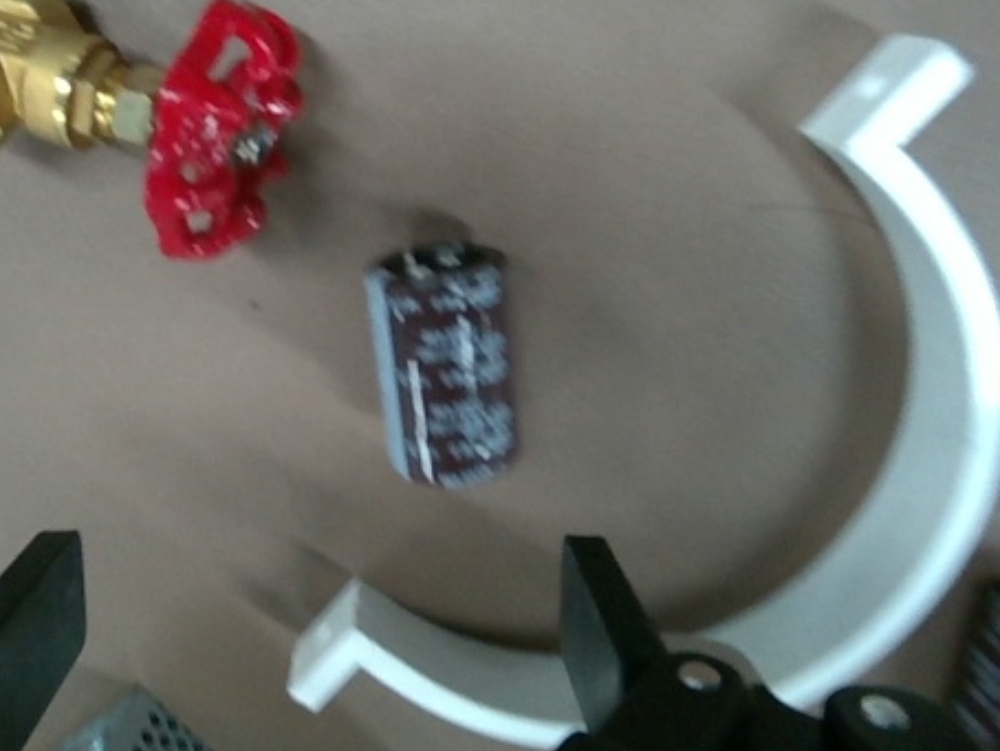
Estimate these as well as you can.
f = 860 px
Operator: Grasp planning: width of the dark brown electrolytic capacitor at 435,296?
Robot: ~2.7 cm
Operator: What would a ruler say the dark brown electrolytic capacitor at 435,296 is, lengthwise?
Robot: ~5.2 cm
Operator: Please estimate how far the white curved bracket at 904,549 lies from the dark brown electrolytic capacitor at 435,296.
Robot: ~12.1 cm
